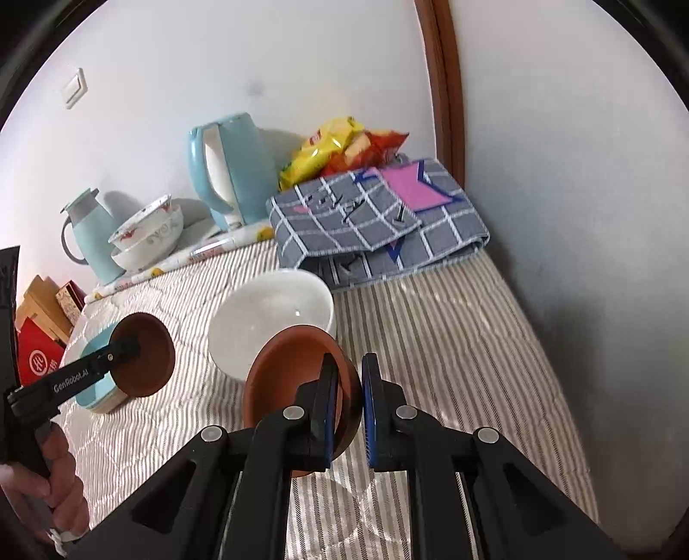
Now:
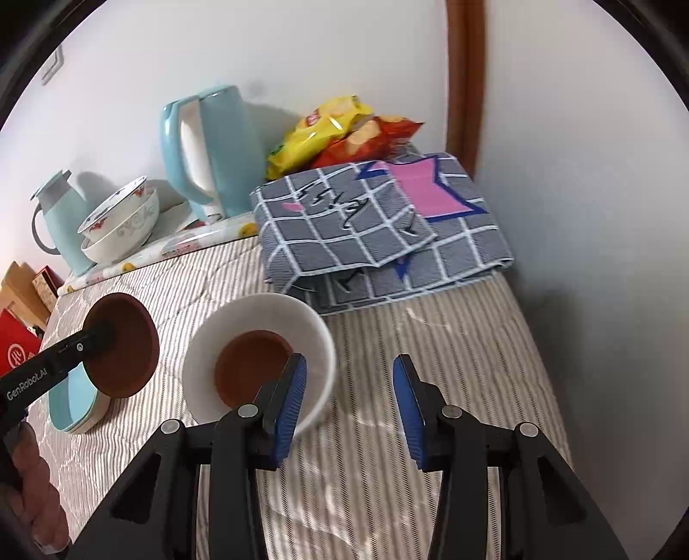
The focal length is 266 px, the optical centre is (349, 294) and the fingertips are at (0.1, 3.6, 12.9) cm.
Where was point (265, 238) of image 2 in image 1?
[279, 234]
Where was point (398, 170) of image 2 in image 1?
[387, 174]
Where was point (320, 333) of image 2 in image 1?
[325, 300]
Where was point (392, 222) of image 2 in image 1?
[384, 215]
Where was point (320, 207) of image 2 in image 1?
[324, 208]
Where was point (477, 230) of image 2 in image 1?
[457, 215]
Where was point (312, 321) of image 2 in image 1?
[317, 287]
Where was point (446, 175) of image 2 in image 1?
[429, 174]
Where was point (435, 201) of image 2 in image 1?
[420, 196]
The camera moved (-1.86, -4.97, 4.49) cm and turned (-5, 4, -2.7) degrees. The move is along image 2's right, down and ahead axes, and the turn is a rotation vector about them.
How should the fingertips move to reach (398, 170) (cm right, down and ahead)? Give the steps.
Same point in image 1: (387, 174)
Lens distortion: small
Without the rotation = (387, 174) rotated by (5, -4, 2.7) degrees = (376, 148)
Shift in x = 376 - 398 = -22 px
Pixels from centre = 376 - 349 = 27 px
Depth = (focal length · move right - pixels from centre · move ahead) / shift = (266 · (-1.86) - 27 · 4.49) / (-22) = (-494.76 - 121.23) / (-22) = -615.99 / (-22) = 28.0 cm
Right of the camera ≈ 5.6 cm
Down from the camera ≈ -14.3 cm
Offset = (right, down, depth) - fingertips = (5.6, -14.3, 28.0) - (0.1, 3.6, 12.9) = (5.5, -17.9, 15.1) cm
Between the fingers? no
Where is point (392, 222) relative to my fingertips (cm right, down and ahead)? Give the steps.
Same point in image 1: (384, 215)
Lens distortion: small
Without the rotation = (384, 215) rotated by (5, -4, 2.7) degrees = (370, 191)
Shift in y = 191 - 222 = -31 px
Pixels from centre = 191 - 294 = -103 px
Depth = (focal length · move down - pixels from centre · move ahead) / shift = (266 · (-4.97) - (-103) · 4.49) / (-31) = (-1322.02 - (-462.47)) / (-31) = -859.55 / (-31) = 27.7 cm
Right of the camera ≈ 4.6 cm
Down from the camera ≈ -7.8 cm
Offset = (right, down, depth) - fingertips = (4.6, -7.8, 27.7) - (0.1, 3.6, 12.9) = (4.5, -11.4, 14.8) cm
Between the fingers? no
